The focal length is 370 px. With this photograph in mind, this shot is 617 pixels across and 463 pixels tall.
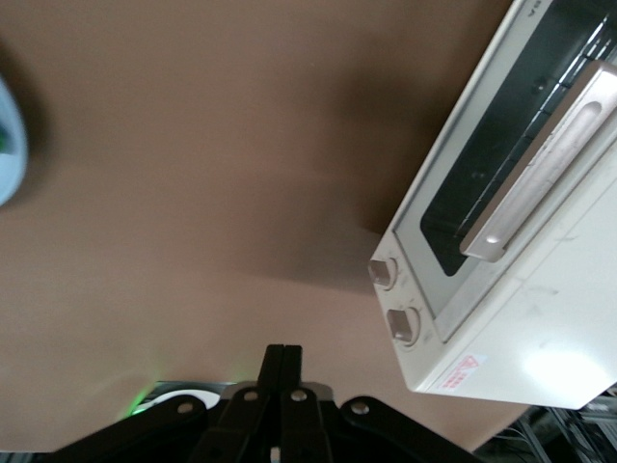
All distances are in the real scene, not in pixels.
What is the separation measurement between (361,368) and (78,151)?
54.3 cm

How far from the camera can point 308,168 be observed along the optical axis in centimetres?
41.5

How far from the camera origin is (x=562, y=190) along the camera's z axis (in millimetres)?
226

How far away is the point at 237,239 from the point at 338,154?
0.162 metres

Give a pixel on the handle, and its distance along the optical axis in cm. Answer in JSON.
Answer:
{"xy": [539, 178], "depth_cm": 22.7}

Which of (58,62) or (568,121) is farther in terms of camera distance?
(58,62)

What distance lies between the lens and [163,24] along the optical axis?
317mm

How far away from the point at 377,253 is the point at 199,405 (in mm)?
363

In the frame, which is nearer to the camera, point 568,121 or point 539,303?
point 568,121

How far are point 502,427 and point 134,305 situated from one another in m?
0.879

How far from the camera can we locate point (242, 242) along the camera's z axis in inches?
18.30

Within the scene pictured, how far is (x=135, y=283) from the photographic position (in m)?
0.481

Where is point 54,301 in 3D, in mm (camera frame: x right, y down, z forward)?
(-339, 91, 482)

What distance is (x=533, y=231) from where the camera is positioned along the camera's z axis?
0.789 feet

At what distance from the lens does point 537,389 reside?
1.151ft

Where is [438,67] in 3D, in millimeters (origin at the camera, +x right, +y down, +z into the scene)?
(124, -164, 366)

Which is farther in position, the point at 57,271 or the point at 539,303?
the point at 57,271

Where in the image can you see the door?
[501, 164]

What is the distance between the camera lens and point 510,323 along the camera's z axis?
0.281 m
